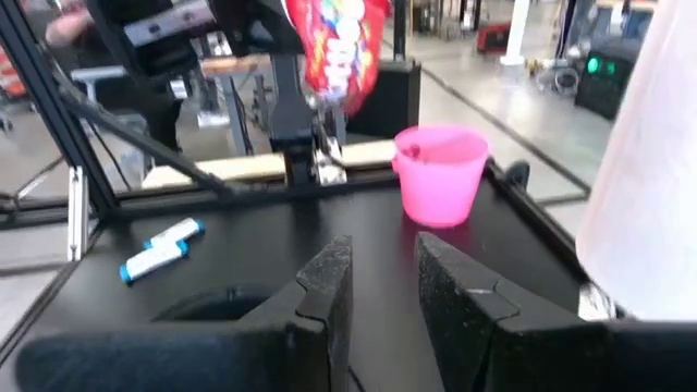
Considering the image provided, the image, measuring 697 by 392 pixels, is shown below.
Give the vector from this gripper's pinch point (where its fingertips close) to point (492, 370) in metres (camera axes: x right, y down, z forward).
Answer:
(0.015, 0.013, -0.047)

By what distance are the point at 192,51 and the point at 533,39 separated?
18.378 feet

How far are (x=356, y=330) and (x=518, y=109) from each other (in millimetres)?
3342

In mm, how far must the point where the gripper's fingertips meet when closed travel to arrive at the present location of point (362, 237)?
446

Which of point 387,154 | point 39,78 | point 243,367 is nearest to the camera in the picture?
point 243,367

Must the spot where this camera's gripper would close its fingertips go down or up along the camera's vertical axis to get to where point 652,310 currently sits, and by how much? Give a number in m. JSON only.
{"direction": "down", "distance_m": 0.049}

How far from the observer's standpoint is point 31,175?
8.690 feet

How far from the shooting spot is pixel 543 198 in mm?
2022

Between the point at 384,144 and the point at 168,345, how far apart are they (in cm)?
80.7

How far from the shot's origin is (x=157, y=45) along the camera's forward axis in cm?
21.1

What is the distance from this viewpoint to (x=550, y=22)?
4.892m

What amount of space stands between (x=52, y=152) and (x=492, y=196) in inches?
143.77

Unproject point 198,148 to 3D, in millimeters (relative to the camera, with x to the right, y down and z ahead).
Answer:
(-1142, -350, 2721)

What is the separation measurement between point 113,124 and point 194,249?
0.798 ft

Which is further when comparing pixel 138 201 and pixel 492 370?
pixel 138 201

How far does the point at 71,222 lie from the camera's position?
568mm

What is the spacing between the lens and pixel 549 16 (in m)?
4.854

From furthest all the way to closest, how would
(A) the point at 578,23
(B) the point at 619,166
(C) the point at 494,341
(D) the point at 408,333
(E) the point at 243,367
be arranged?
1. (A) the point at 578,23
2. (D) the point at 408,333
3. (B) the point at 619,166
4. (C) the point at 494,341
5. (E) the point at 243,367

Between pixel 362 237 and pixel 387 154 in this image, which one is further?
pixel 387 154

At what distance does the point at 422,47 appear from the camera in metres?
5.310

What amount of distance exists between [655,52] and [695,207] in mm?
82

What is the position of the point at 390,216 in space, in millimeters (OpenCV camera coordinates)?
(73, 37, 595)

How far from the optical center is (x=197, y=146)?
2.743 m

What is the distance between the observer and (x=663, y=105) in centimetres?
17.8

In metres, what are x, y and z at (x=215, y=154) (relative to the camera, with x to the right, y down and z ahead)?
(-0.968, -0.294, 2.596)

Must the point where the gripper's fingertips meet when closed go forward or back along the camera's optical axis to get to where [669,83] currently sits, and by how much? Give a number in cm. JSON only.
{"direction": "forward", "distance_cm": 6.6}

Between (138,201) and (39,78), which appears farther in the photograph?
(138,201)
